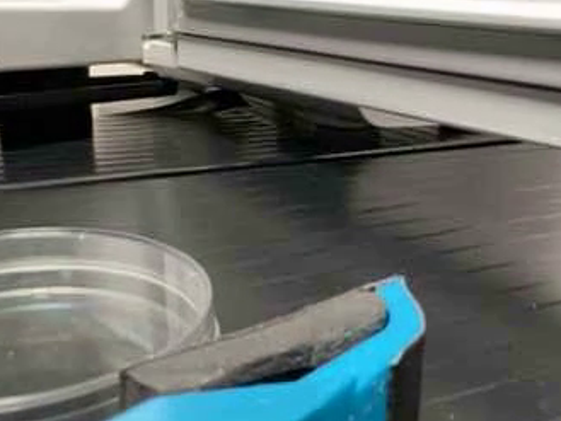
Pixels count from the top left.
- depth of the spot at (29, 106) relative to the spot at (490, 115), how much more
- 142 mm
